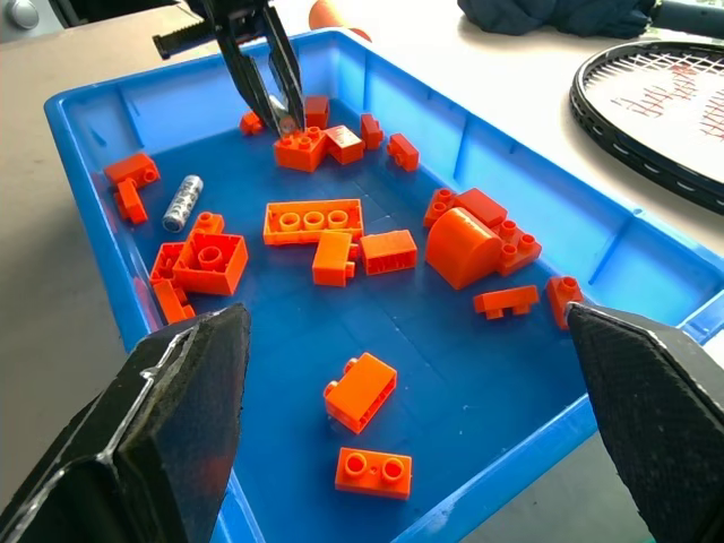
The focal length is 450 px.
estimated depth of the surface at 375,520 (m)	0.174
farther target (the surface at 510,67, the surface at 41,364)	surface at 510,67
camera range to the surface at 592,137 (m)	0.361
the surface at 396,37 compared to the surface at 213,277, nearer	surface at 213,277
